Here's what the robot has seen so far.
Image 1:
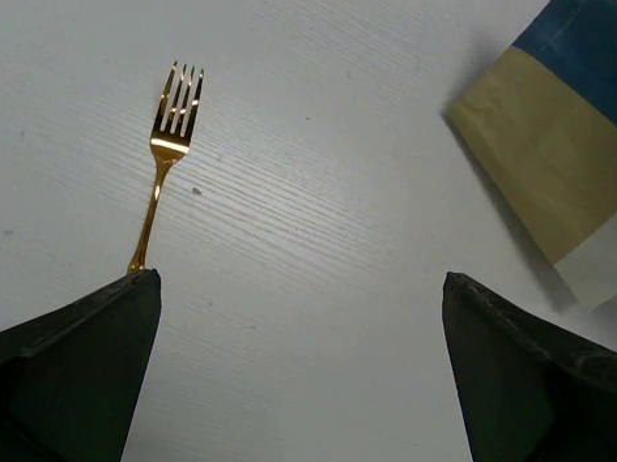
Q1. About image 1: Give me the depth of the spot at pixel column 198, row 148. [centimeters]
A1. 36.5 cm

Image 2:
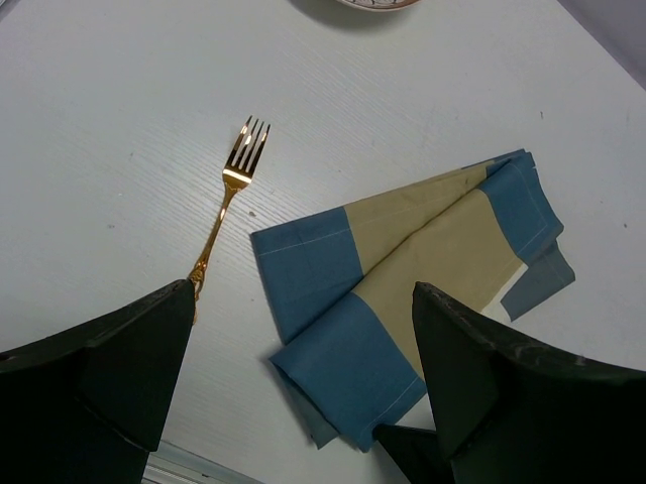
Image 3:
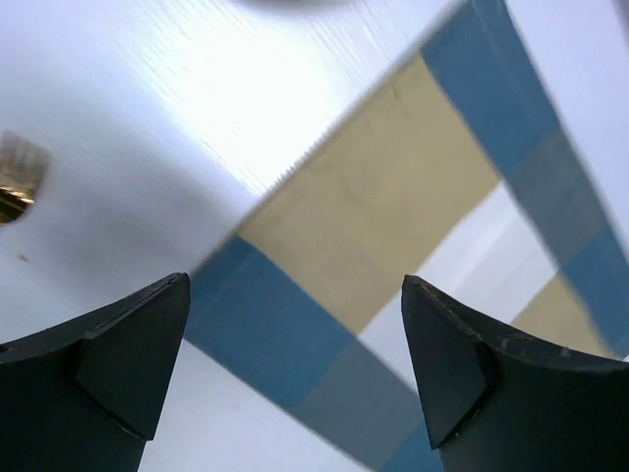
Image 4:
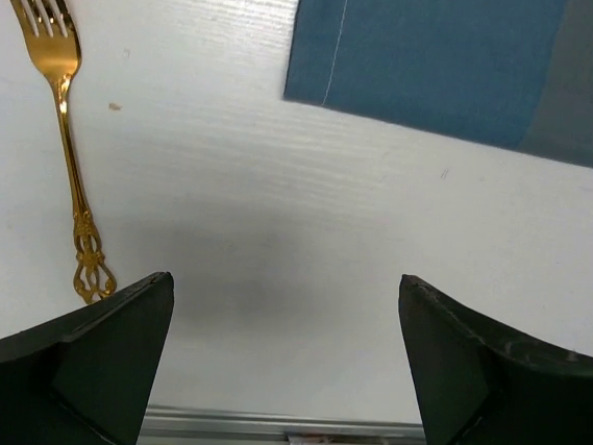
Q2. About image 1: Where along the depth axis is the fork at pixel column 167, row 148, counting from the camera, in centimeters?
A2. 35.7 cm

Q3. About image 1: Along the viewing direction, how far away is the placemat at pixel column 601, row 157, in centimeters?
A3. 37.0 cm

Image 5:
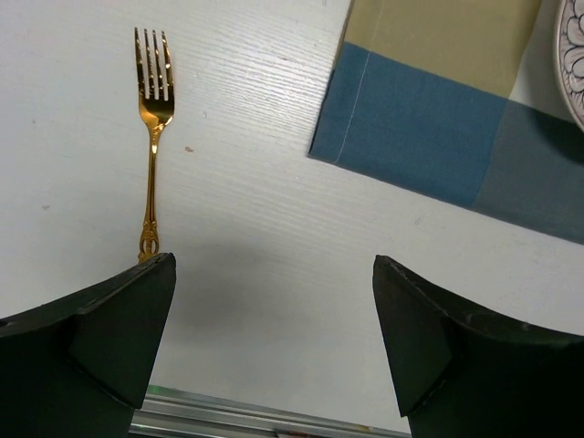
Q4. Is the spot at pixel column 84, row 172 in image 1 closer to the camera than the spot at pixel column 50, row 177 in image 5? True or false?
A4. False

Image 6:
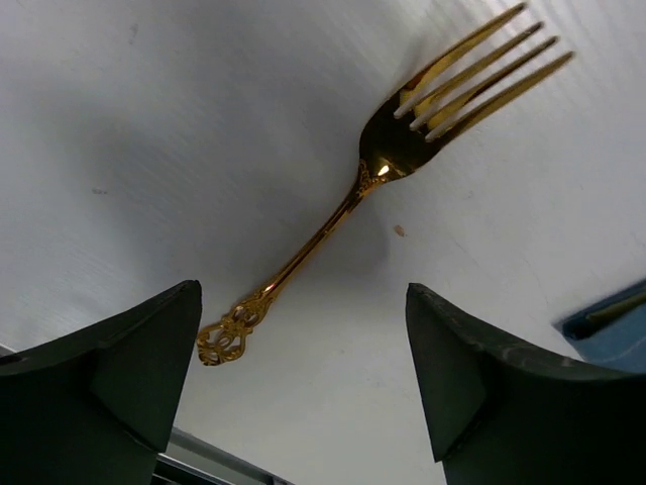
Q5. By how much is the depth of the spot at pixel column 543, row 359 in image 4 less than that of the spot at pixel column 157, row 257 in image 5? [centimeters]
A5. 6.6 cm

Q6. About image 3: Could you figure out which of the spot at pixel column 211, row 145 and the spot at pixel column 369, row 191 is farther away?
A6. The spot at pixel column 369, row 191

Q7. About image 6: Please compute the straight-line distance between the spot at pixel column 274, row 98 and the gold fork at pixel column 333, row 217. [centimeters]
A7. 5.0 cm

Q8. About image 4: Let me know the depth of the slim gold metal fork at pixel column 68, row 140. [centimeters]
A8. 22.9 cm

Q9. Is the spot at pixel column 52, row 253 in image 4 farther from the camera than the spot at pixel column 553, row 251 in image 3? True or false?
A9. False

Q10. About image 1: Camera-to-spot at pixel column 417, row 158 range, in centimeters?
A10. 42.0 cm

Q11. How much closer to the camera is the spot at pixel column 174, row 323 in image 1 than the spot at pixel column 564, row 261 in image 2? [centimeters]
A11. 14.7 cm

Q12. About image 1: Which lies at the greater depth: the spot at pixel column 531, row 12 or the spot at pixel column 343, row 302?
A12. The spot at pixel column 531, row 12

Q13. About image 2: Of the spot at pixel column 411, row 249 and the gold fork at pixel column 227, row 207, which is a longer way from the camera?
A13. The spot at pixel column 411, row 249

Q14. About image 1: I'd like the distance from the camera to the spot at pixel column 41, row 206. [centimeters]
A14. 33.1 cm

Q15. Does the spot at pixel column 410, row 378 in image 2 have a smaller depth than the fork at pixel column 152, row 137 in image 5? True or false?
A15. False

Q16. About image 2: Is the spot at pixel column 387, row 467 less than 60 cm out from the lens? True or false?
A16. True

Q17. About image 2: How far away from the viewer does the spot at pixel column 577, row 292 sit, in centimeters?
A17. 50.8 cm

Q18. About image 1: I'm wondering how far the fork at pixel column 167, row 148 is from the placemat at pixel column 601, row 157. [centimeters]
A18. 31.4 cm

